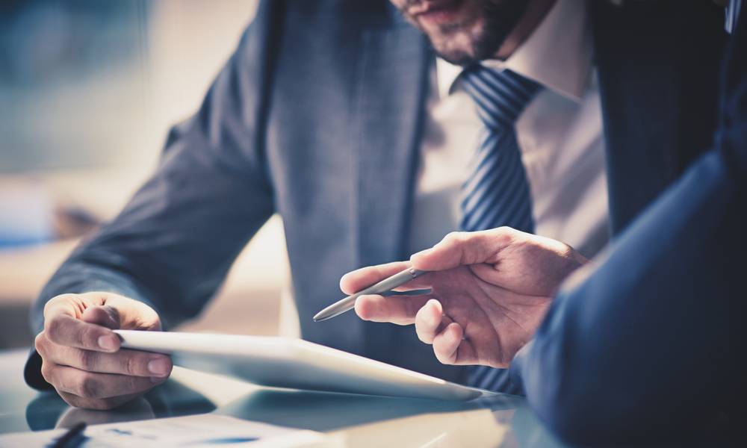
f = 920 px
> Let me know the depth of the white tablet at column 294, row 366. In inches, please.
21.4
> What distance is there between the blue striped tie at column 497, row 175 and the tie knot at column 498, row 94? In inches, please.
2.9
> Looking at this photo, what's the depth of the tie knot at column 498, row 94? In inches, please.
31.6
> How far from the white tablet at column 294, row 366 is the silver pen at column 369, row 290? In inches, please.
3.5
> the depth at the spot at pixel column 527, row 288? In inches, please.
24.8
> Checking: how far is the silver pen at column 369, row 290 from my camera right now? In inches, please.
23.9
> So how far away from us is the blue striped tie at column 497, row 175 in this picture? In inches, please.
31.0
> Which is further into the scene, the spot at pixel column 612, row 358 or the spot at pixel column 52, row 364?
spot at pixel column 52, row 364
